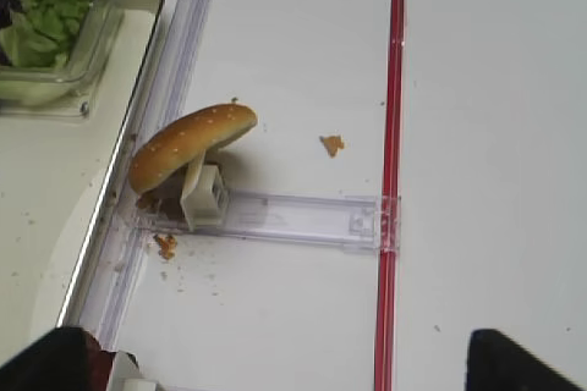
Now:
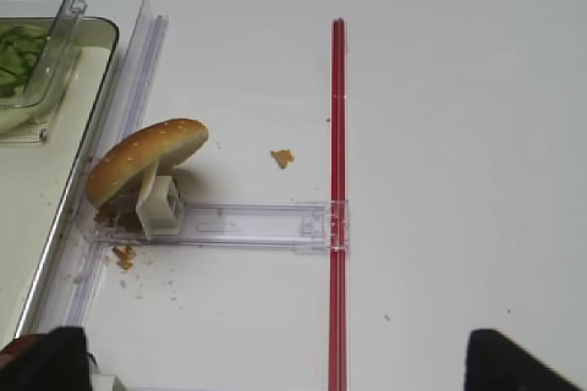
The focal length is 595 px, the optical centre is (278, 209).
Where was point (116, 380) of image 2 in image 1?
[158, 385]
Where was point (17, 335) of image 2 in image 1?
[59, 324]
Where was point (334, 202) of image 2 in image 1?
[386, 197]
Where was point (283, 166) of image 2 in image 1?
[332, 154]
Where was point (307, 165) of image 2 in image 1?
[358, 154]
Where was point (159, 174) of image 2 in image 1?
[205, 163]
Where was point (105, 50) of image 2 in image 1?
[149, 15]
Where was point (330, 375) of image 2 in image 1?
[376, 388]
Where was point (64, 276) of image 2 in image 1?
[104, 264]
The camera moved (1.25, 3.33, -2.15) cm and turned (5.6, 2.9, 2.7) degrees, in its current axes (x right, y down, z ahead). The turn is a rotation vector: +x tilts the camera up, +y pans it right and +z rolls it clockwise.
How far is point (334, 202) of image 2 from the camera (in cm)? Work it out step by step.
Match in image 1: (386, 197)
Lens distortion: small
With the camera's turn undone = (386, 197) rotated by (-5.6, -2.9, -2.7) degrees = (356, 251)
Parallax in y = 251 − 202 = 49 px
Pixels from centre = 251 − 209 = 42 px
Depth = (focal length × move down − pixels from centre × move ahead) / parallax = (595 × 3.33 − 42 × (-2.15)) / 49 = (1981.35 − (-90.3)) / 49 = 2071.65 / 49 = 42.3 cm
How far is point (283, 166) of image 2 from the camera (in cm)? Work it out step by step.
Match in image 1: (332, 154)
Lens distortion: small
With the camera's turn undone = (332, 154) rotated by (-5.6, -2.9, -2.7) degrees = (300, 211)
Parallax in y = 211 − 166 = 45 px
Pixels from centre = 211 − 209 = 2 px
Depth = (focal length × move down − pixels from centre × move ahead) / parallax = (595 × 3.33 − 2 × (-2.15)) / 45 = (1981.35 − (-4.3)) / 45 = 1985.65 / 45 = 44.1 cm
